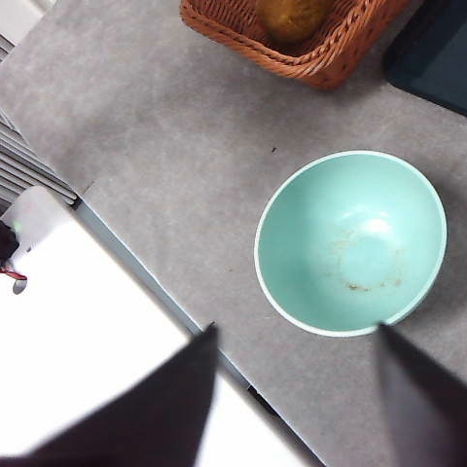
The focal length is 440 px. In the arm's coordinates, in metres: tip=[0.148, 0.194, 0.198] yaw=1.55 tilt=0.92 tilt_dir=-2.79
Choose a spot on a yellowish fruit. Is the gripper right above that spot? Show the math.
Yellowish fruit: at (292, 15)
Spot straight below the gripper: (416, 402)
Offset right in the picture ≈ -0.058 m
Offset up in the picture ≈ 0.301 m
Picture right, in the arm's axes = (cos(yaw), sin(yaw)) = (cos(1.55), sin(1.55)) = (0.021, 1.000)
Picture up, in the arm's axes = (-sin(yaw), cos(yaw)) = (-1.000, 0.021)
Move = offset right · picture right + offset up · picture up = -0.058 · (0.021, 1.000) + 0.301 · (-1.000, 0.021) = (-0.302, -0.052) m
New position = tip + move = (0.148, 0.194) + (-0.302, -0.052) = (-0.154, 0.142) m
Length of the move = √((-0.302)² + (-0.052)²) = 0.306 m
Lined up (within 0.02 m)? 0.306 ≥ 0.02, so no
